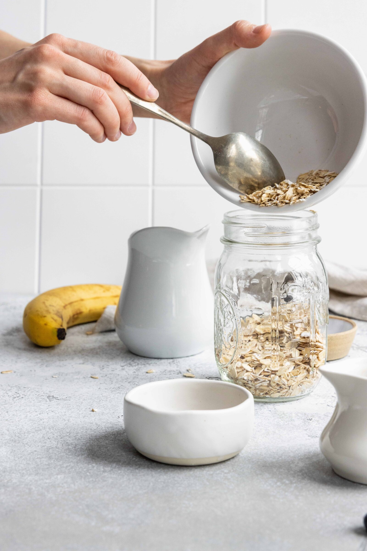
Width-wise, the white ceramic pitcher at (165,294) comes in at 7.1 centimetres.
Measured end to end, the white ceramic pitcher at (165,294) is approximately 10.2 centimetres.
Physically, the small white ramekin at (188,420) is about 7.1 centimetres in length.
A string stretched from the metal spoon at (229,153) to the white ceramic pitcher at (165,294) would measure 12.8 centimetres.
